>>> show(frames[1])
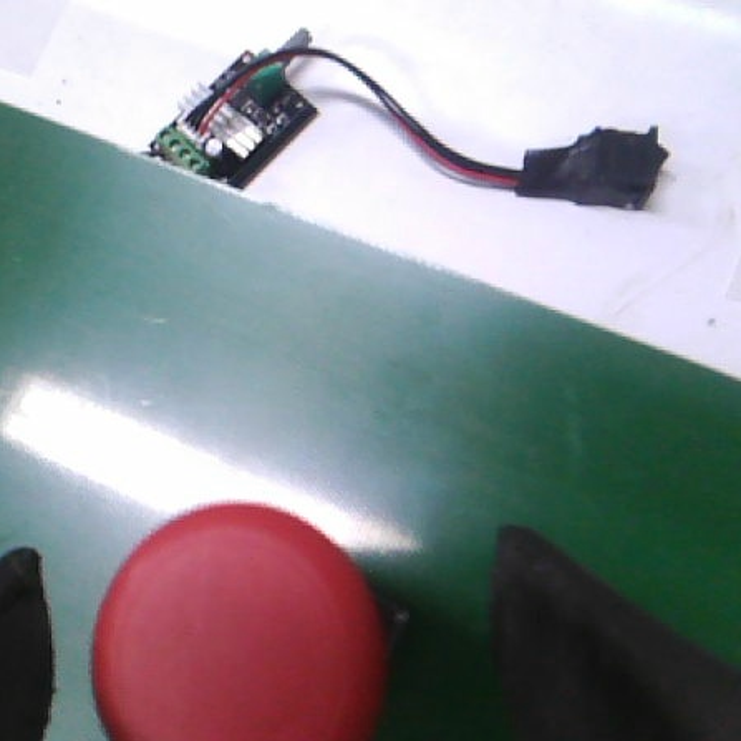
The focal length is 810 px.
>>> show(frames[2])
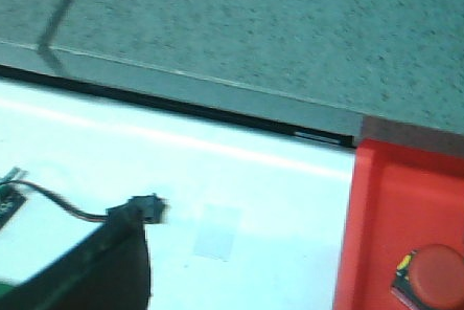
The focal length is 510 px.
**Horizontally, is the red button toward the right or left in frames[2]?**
Right

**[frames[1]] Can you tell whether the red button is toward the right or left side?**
Left

